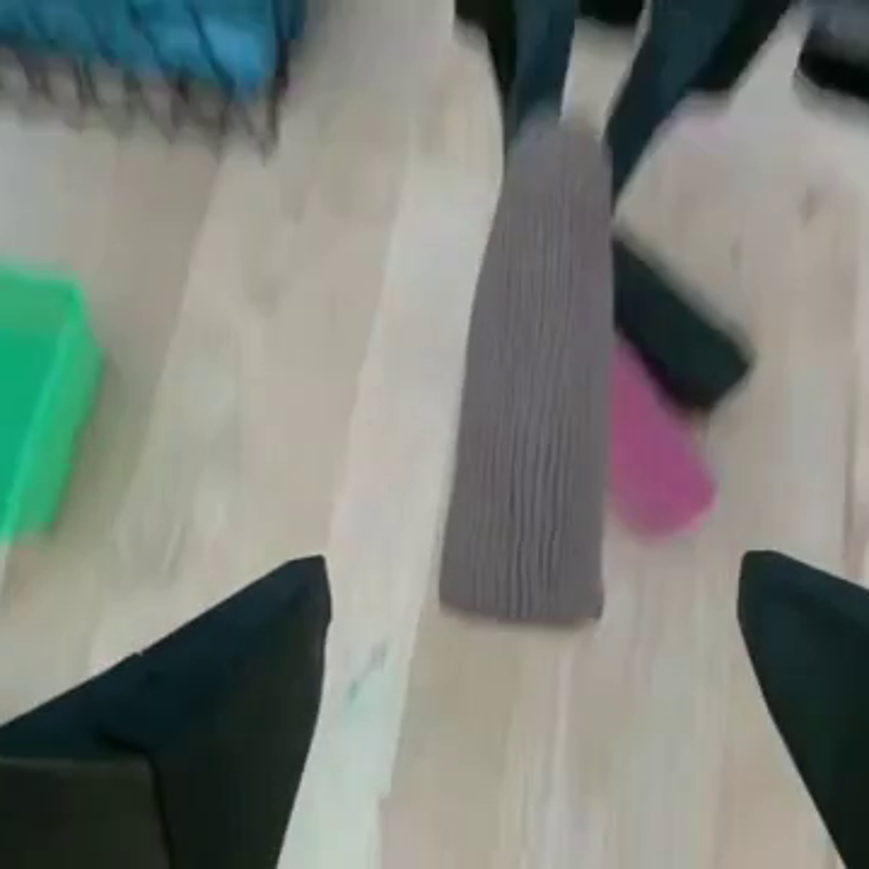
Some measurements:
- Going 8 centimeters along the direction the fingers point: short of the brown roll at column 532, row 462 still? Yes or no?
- no
